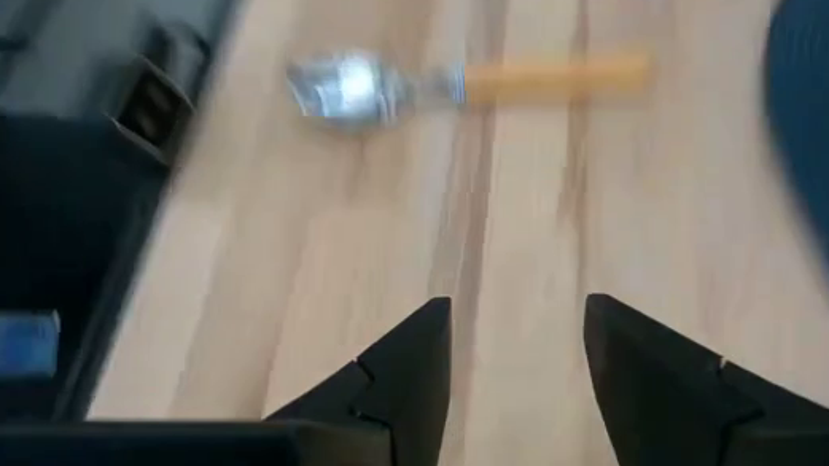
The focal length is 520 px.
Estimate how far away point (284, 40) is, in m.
0.32
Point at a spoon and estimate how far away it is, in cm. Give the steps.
Position in the image: (354, 91)
Edge pixels: (291, 91), (635, 91)
Size in pixels = 635 - 291 = 344 px
Real size ≈ 18.1 cm
Depth = focal length × real size / size in pixels = 520 × 18.1 / 344 = 27.4 cm
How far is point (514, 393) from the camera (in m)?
0.21
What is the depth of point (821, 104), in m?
0.24
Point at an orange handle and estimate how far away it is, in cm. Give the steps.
Position in the image: (603, 75)
Edge pixels: (465, 86), (647, 73)
Size in pixels = √((647 - 465)² + (86 - 73)²) = 182 px
Real size ≈ 9.5 cm
Depth = focal length × real size / size in pixels = 520 × 9.5 / 182 = 27.1 cm
